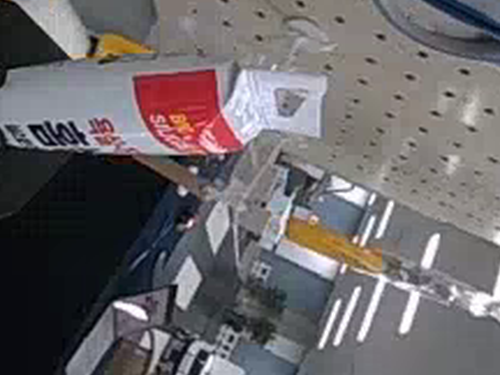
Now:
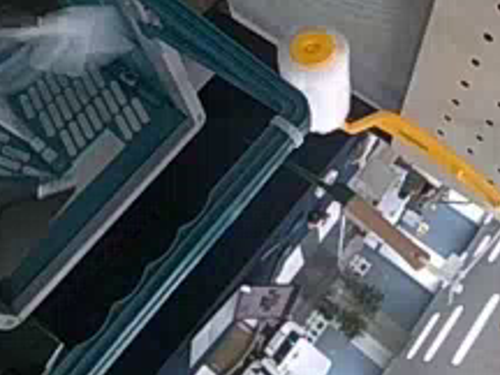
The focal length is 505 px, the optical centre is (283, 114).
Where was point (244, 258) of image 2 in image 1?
[110, 272]
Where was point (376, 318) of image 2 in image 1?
[283, 318]
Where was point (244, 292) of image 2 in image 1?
[118, 309]
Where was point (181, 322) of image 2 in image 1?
[53, 352]
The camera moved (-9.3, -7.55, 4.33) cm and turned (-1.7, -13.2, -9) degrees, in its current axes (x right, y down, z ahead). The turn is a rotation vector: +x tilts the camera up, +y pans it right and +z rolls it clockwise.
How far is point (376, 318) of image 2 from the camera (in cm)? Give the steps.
In image 1: (283, 318)
Lens distortion: small
With the camera's turn undone = (283, 318) rotated by (1.7, 13.2, 9) degrees = (369, 311)
Parallax in x = 369 - 376 = -7 px, too small to triangulate
Depth ≈ 606.1 cm
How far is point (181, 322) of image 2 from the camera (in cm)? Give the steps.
In image 1: (53, 352)
Lens distortion: small
With the camera's turn undone = (53, 352) rotated by (1.7, 13.2, 9) degrees = (154, 290)
Parallax in y = 290 - 322 = -32 px
Pixels from centre = 290 - 114 = 176 px
Depth = (focal length · move down - pixels from centre · move ahead) / parallax = (505 · (-7.55) - 176 · 4.33) / (-32) = (-3812.75 - 762.08) / (-32) = -4574.83 / (-32) = 143.0 cm
